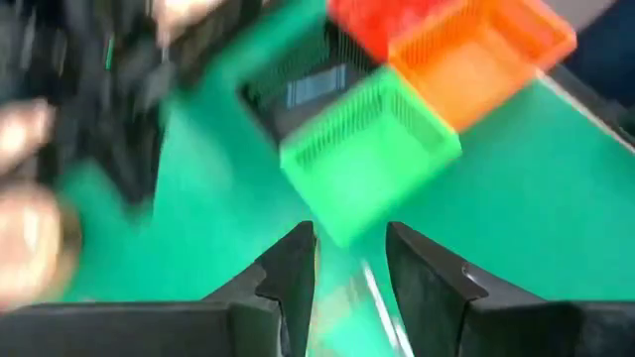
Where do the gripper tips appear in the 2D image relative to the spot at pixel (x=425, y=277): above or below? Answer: Above
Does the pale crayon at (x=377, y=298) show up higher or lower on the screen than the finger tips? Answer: Lower
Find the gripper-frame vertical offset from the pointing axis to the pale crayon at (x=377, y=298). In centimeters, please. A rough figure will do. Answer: 18 cm down
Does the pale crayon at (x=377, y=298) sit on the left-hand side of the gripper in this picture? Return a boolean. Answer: False
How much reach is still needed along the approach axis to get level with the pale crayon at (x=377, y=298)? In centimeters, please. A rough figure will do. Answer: About 19 cm
